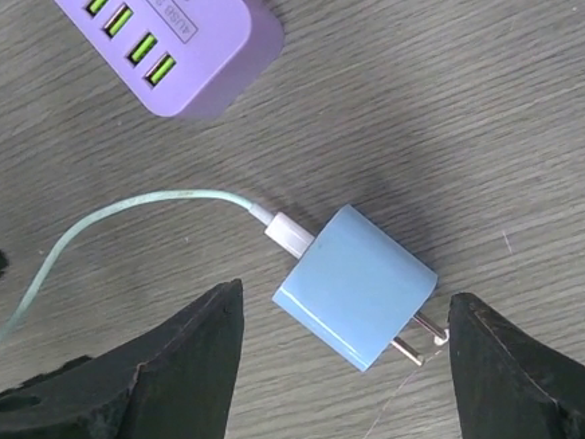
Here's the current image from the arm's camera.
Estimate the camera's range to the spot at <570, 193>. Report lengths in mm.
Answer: ~193mm
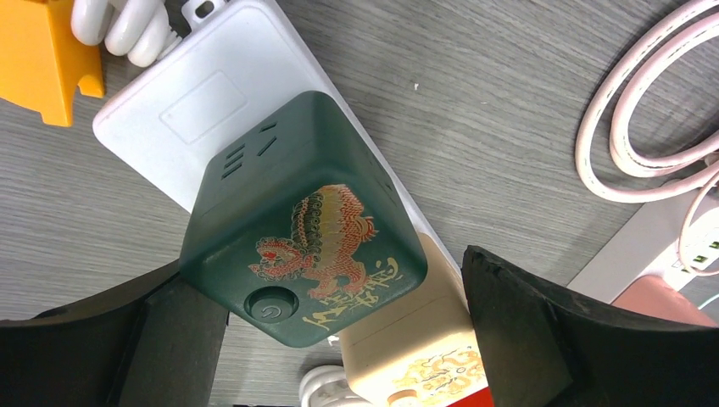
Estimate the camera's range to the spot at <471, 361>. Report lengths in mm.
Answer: ~142mm
